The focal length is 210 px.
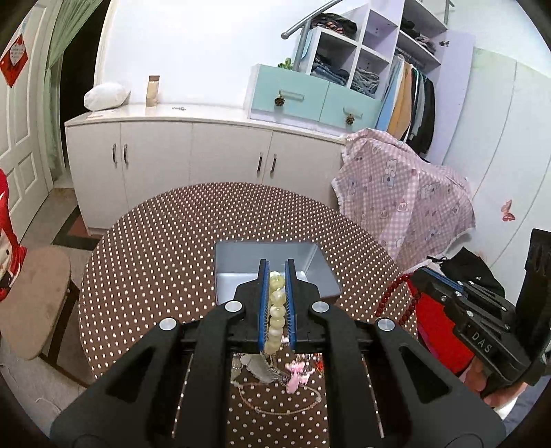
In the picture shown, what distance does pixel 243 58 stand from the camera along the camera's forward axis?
106.1cm

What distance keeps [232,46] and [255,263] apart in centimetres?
132.9

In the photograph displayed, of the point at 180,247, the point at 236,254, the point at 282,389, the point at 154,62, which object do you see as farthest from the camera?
the point at 154,62

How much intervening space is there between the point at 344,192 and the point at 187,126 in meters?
0.88

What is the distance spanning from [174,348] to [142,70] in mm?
1534

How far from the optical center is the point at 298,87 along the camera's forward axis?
920 mm

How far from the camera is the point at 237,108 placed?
4.087ft

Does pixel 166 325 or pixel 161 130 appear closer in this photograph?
pixel 166 325

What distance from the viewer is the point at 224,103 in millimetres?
1218

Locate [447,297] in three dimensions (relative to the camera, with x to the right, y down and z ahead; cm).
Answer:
(13.2, 6.5, 11.5)

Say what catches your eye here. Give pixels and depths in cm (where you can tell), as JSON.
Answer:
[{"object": "dotted table", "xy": [165, 248], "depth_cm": 30.1}, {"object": "thin chain", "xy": [275, 403]}, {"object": "white cabinet", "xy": [196, 153], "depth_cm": 91.3}, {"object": "pink checked cloth", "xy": [403, 193], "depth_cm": 76.3}, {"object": "pale bead strand", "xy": [276, 310]}]

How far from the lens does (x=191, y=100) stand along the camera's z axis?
45.23 inches

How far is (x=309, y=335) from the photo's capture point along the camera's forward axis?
64 mm

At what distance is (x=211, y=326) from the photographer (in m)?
0.07

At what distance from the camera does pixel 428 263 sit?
0.96 m

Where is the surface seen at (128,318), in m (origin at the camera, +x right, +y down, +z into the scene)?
(-0.180, 0.128, 0.189)

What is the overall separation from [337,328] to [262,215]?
378mm

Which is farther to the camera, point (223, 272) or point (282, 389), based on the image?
point (223, 272)
